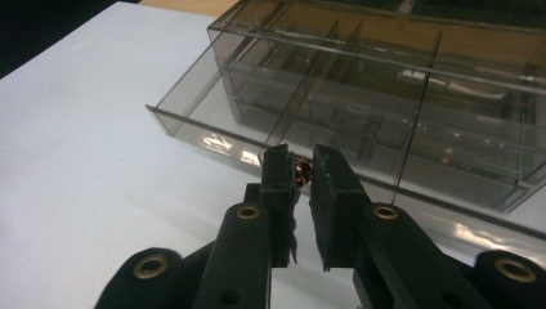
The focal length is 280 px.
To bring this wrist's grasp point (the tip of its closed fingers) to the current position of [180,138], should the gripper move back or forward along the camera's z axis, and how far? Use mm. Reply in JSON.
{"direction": "forward", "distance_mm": 75}

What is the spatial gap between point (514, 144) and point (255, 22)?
0.662 feet

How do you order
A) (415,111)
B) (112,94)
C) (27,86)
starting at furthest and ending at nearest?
(27,86), (112,94), (415,111)

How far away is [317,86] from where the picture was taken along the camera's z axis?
0.188 m

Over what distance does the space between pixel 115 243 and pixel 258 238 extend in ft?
0.699

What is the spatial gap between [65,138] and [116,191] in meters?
0.113

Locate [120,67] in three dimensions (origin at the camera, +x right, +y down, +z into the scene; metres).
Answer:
(-0.208, -0.119, 0.381)

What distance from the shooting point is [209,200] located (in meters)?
0.240

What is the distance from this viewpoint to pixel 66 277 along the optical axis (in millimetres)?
214

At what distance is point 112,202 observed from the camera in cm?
25.0

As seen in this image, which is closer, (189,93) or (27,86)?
(189,93)

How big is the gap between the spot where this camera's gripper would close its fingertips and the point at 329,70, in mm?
96

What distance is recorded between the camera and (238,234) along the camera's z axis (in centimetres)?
6.3

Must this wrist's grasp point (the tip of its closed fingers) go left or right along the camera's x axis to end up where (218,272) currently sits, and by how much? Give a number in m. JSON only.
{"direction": "left", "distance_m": 0.019}

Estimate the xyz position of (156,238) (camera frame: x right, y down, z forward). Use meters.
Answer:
(-0.093, 0.068, 0.224)

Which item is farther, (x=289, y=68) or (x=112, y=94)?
(x=112, y=94)

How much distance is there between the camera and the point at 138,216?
238mm

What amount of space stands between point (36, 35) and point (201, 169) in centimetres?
47.1

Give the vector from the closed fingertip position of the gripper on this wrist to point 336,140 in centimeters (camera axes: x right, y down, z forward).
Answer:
(4.3, -1.7, 11.3)

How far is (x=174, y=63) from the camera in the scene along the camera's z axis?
36.9 centimetres

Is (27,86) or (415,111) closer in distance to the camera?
(415,111)

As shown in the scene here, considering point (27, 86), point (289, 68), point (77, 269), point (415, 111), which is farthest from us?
point (27, 86)

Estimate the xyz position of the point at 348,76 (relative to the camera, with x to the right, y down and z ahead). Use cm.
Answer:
(5.0, -5.1, 18.4)

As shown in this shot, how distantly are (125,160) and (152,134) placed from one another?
38 mm

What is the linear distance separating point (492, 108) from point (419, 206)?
8.4 cm

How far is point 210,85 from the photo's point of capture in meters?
0.215

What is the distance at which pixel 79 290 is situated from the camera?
8.15 inches
